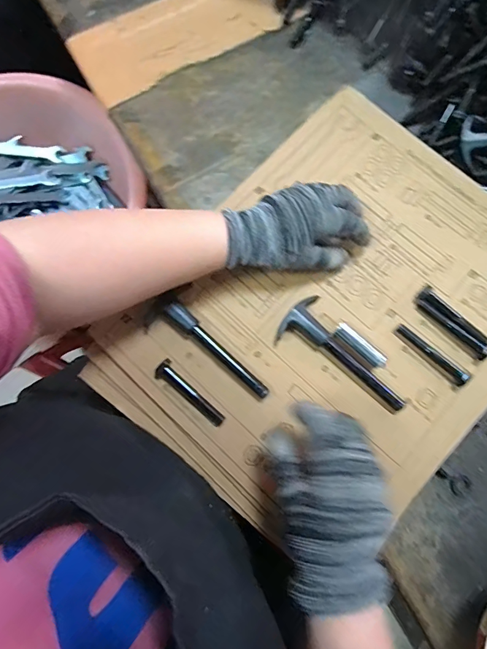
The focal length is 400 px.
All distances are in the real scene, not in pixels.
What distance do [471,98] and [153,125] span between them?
33.9cm

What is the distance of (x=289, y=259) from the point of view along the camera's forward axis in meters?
0.348

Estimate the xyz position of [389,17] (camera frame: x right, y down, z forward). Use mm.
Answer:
(162, -341, 444)

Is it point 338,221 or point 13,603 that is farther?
point 338,221

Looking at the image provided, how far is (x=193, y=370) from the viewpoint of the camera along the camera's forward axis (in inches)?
14.30

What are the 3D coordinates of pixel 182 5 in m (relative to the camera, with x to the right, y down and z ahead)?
(-0.074, -0.388, 0.487)

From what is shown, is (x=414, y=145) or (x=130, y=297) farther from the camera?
(x=414, y=145)

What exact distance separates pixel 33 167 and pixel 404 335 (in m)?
0.588

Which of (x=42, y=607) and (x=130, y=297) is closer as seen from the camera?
(x=42, y=607)

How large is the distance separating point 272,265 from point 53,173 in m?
0.455

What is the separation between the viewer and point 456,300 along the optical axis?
0.384m

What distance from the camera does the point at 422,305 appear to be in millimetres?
380

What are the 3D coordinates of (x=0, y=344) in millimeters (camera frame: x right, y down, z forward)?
(-147, 12, 242)

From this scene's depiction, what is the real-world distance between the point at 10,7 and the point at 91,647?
958 mm

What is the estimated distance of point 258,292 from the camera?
0.386m

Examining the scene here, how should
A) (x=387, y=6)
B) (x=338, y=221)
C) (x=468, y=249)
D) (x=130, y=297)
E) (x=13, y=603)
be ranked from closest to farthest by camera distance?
1. (x=13, y=603)
2. (x=130, y=297)
3. (x=338, y=221)
4. (x=468, y=249)
5. (x=387, y=6)

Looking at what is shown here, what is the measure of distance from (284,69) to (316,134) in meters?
0.112

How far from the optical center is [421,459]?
1.139 ft

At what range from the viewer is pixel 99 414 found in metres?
0.319

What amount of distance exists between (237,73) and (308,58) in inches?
3.32

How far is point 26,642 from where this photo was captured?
0.493 ft

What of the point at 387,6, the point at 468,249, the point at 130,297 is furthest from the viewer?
the point at 387,6

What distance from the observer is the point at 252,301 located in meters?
0.384
